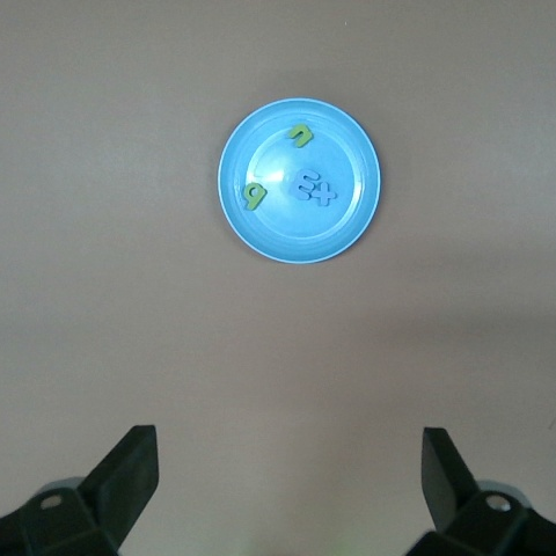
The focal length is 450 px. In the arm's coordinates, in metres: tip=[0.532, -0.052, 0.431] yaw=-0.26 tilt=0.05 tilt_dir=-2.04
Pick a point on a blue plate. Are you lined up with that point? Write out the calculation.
Blue plate: at (299, 174)
Going straight down, the gripper lands at: (313, 284)
Gap right in the picture ~ -0.015 m
Gap up in the picture ~ 0.141 m
Picture right, in the arm's axes = (cos(yaw), sin(yaw)) = (cos(-0.26), sin(-0.26)) = (0.966, -0.257)
Picture up, in the arm's axes = (-sin(yaw), cos(yaw)) = (0.257, 0.966)
Move = gap right * picture right + gap up * picture up = -0.015 * (0.966, -0.257) + 0.141 * (0.257, 0.966) = (0.022, 0.140) m
Goal = tip + move = (0.532, -0.052) + (0.022, 0.140) = (0.554, 0.088) m
Length of the move = sqrt(0.022**2 + 0.140**2) = 0.142 m
Lined up (within 0.02 m)? 0.142 >= 0.02, so no
